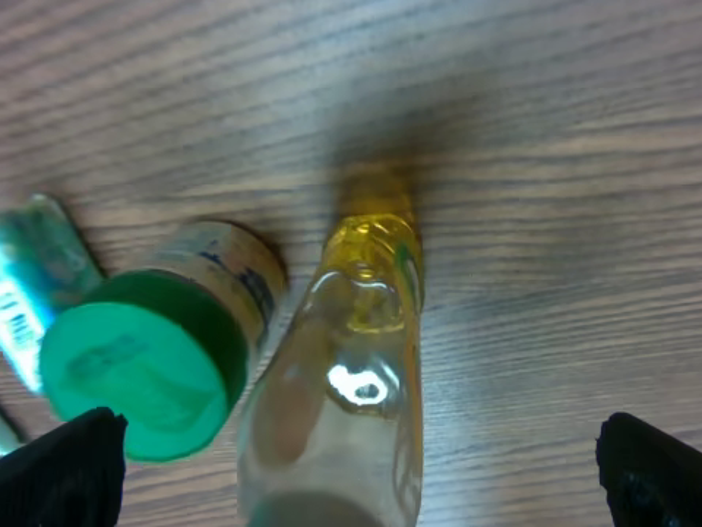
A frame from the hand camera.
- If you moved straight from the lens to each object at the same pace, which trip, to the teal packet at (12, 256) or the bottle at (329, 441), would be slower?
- the teal packet
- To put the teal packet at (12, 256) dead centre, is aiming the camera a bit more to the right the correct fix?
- no
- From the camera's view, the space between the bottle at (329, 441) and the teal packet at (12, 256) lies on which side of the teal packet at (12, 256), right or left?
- right
